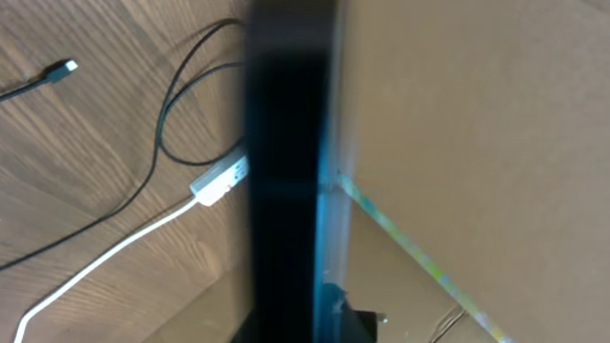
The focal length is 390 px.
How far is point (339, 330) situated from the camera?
7.4 centimetres

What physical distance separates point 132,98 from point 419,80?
1.246 ft

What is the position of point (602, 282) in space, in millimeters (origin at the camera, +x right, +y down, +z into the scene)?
(401, 150, 539)

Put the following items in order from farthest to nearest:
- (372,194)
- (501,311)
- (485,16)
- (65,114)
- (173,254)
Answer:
(372,194) > (501,311) > (173,254) > (485,16) > (65,114)

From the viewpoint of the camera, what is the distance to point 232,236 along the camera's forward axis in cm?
86.1

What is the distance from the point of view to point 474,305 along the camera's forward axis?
0.908 m

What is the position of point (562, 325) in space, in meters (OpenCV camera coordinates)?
(0.444, 0.267, 0.684)

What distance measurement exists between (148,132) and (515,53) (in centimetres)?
42.4

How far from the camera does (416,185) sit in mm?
766

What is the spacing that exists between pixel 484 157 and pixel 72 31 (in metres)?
0.520

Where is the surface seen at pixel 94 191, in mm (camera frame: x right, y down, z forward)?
(-267, 25, 479)

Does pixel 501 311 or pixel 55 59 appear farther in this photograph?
pixel 501 311

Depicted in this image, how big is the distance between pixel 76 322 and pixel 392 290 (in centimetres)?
68.4

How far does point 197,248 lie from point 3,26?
1.830 ft

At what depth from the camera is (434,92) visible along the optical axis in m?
0.554

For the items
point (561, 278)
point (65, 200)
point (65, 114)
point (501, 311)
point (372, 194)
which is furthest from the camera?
point (372, 194)

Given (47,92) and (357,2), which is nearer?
(47,92)

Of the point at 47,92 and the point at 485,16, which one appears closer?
the point at 47,92

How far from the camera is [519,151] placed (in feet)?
1.641

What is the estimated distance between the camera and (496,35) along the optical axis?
0.419 metres

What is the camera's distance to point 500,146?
0.523m

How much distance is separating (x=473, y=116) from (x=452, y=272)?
482 mm

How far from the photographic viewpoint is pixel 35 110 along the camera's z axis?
1.169ft
